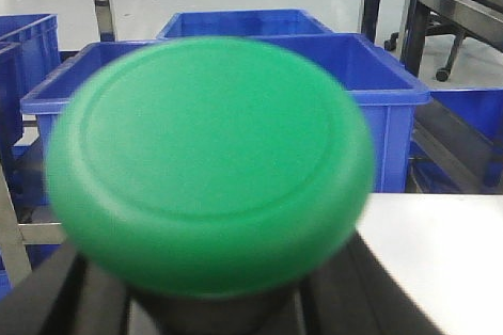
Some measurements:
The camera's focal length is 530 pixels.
<question>For my lab report, what is the width of the round green-capped push button seen at x=208, y=163? Report lengths in centimeters. Return JSON.</question>
<answer>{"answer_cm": 4.9}</answer>
<question>How far into the scene is the round green-capped push button seen at x=208, y=163, counting from the camera? Report lengths in centimeters. Return JSON.</question>
<answer>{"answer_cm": 7.4}</answer>
